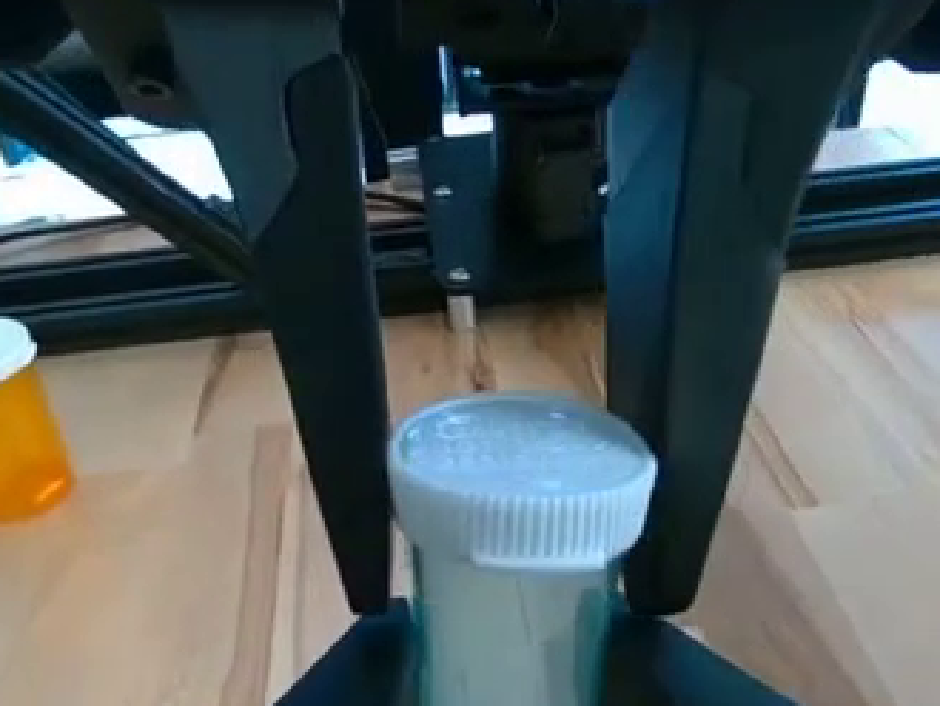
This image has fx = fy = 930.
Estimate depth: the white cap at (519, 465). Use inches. 3.6 inches
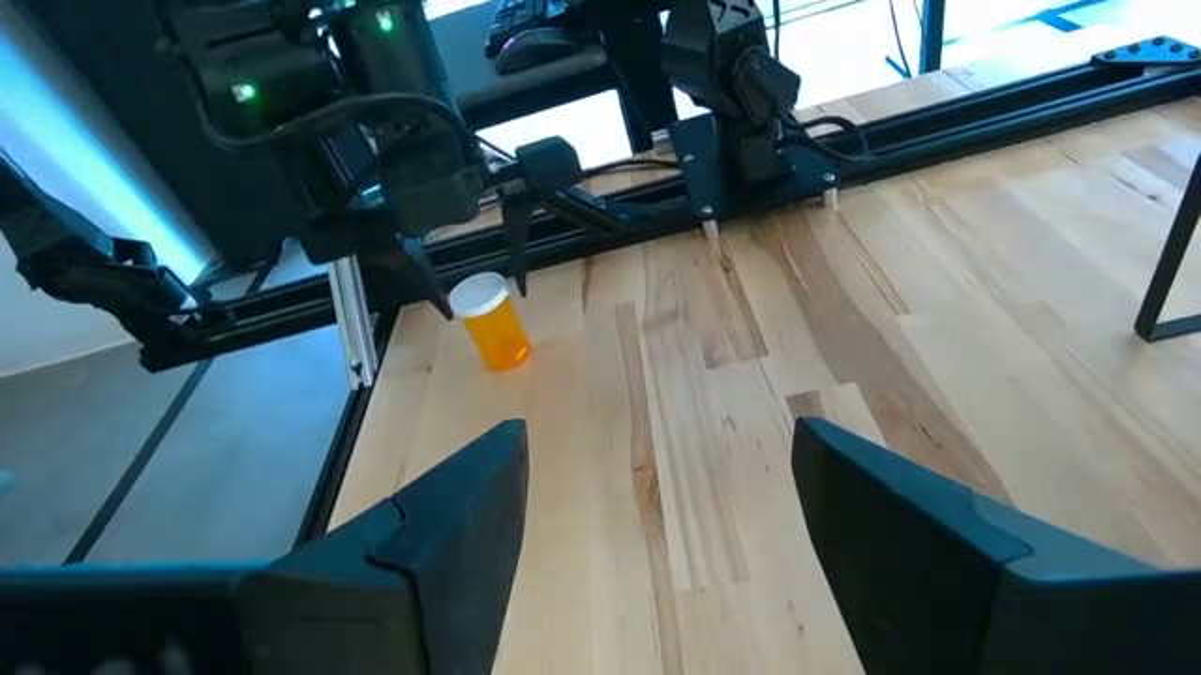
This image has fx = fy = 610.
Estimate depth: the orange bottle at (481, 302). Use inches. 17.2 inches
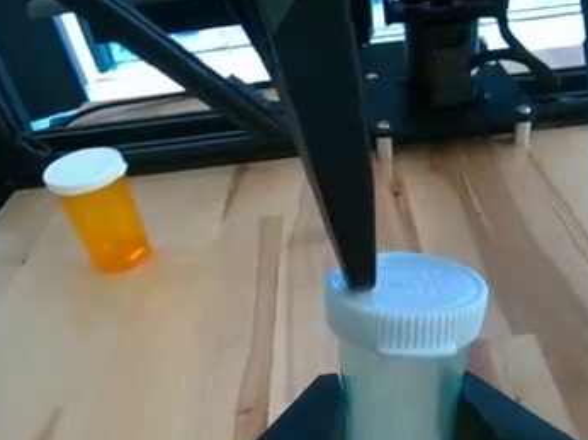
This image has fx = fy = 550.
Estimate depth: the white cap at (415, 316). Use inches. 3.3 inches
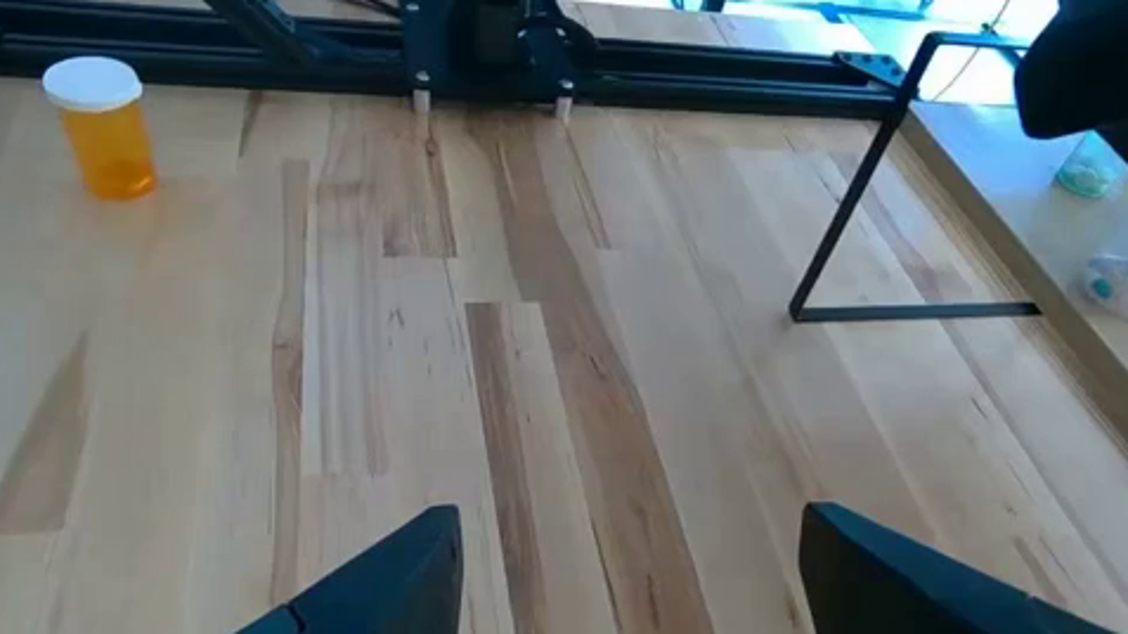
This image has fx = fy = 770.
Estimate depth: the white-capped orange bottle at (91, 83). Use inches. 15.8 inches
